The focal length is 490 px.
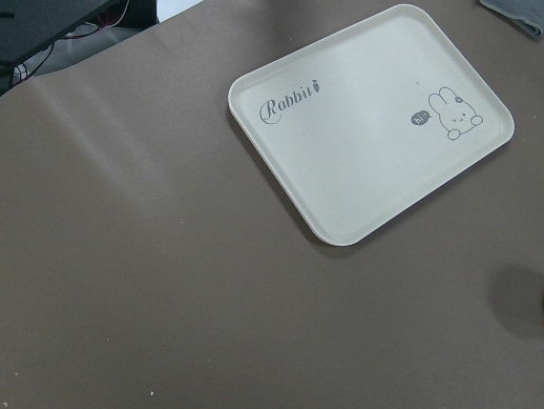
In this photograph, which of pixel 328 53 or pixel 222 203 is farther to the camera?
pixel 328 53

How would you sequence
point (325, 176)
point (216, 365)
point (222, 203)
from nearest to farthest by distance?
point (216, 365), point (222, 203), point (325, 176)

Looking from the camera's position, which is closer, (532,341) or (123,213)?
(123,213)

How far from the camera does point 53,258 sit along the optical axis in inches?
17.40

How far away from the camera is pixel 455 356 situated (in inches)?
19.51

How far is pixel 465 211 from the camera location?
557 millimetres

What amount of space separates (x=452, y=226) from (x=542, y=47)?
0.322 metres

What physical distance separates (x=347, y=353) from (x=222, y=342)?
0.120 meters

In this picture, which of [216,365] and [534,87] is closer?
[216,365]

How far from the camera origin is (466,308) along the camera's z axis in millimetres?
516

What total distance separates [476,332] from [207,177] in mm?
317

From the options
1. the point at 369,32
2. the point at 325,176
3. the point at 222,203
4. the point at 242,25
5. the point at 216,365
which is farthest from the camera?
the point at 369,32

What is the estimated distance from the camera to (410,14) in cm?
63.7

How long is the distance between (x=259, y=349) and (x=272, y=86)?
0.288 m

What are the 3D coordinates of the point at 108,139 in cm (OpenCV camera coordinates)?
(-16.7, -6.7, 49.2)

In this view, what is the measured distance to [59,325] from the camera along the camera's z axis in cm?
42.4

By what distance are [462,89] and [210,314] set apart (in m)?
0.416

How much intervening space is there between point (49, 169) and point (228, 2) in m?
0.292

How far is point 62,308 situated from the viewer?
430 mm

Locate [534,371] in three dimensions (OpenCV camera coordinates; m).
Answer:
(0.265, 0.169, 0.509)

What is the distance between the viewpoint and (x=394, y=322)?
49.4 centimetres

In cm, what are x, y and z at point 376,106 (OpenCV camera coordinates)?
(12.3, -11.5, 57.9)

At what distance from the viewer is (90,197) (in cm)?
46.8
